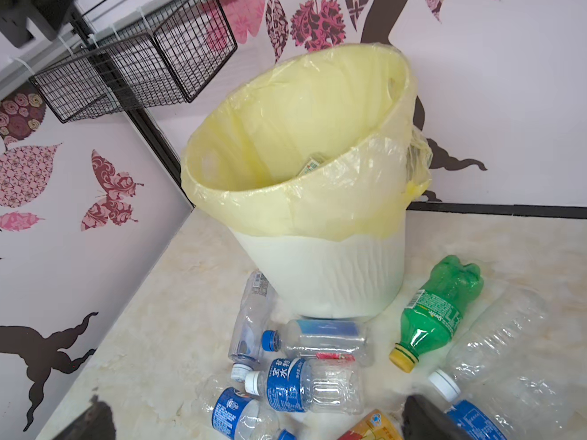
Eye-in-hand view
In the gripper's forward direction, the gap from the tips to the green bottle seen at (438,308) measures 9 inches.
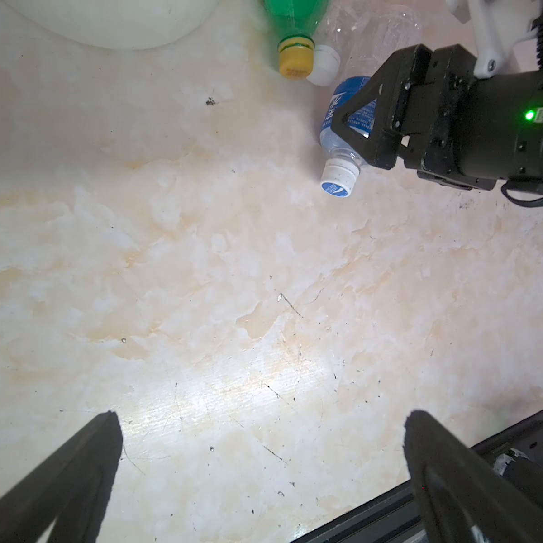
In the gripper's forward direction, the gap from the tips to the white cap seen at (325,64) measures 10 inches.
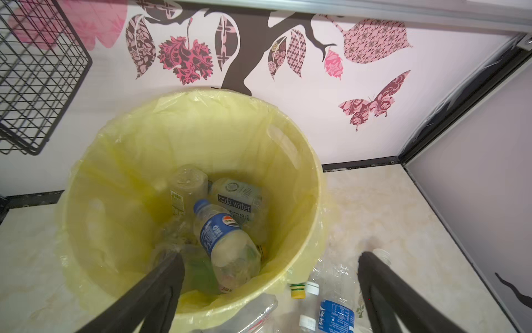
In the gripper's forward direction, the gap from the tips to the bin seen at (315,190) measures 4 inches.
